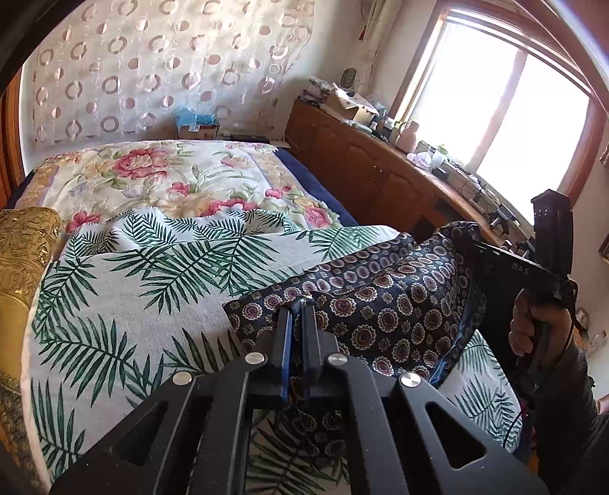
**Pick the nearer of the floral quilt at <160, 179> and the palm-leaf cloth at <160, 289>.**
palm-leaf cloth

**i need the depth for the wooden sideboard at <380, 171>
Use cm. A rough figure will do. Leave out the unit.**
127

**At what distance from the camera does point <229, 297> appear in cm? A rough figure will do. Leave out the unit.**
21

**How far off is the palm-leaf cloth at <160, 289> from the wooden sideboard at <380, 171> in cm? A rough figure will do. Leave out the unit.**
135

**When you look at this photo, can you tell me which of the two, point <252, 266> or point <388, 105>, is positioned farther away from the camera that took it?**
point <388, 105>

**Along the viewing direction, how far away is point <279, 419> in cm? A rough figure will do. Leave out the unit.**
14

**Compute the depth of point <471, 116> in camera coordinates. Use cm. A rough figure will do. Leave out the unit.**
106

